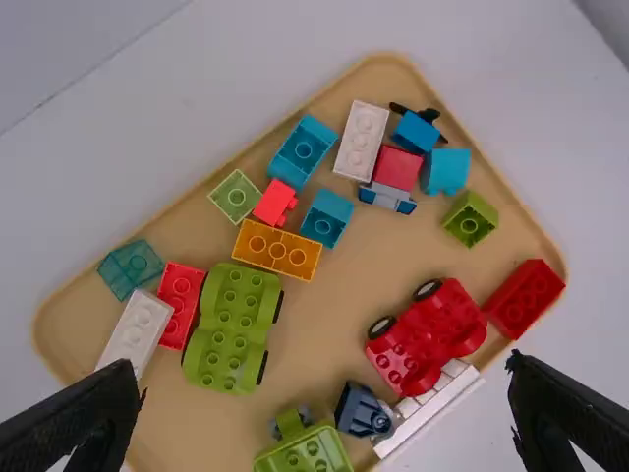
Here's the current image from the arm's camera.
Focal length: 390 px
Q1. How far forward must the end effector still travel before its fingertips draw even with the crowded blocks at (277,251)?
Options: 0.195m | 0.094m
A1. 0.195m

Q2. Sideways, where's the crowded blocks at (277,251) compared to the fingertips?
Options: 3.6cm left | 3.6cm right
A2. 3.6cm left

